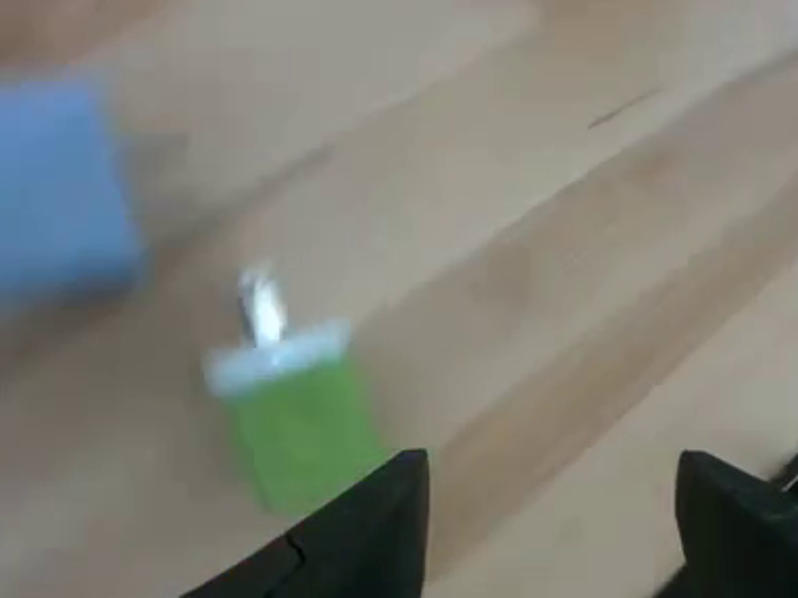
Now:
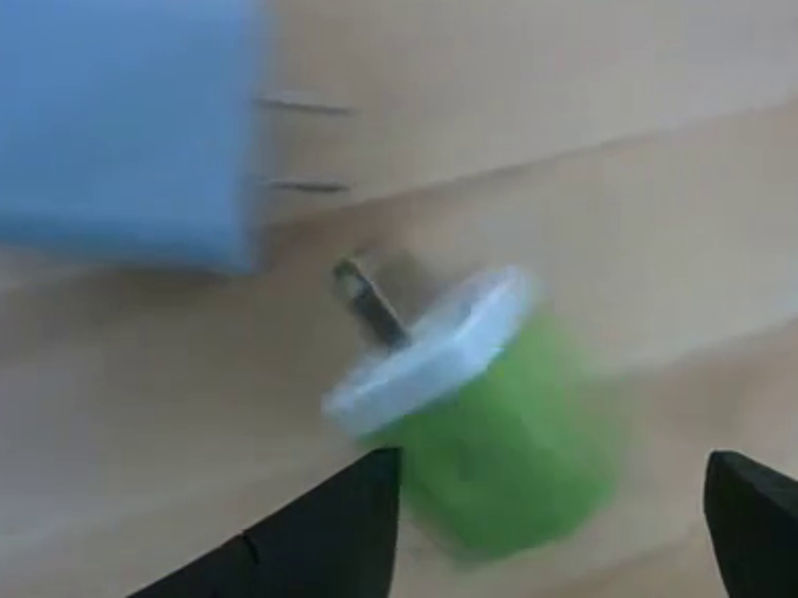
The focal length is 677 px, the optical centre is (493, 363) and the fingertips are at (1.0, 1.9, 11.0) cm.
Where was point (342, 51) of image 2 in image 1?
[158, 104]
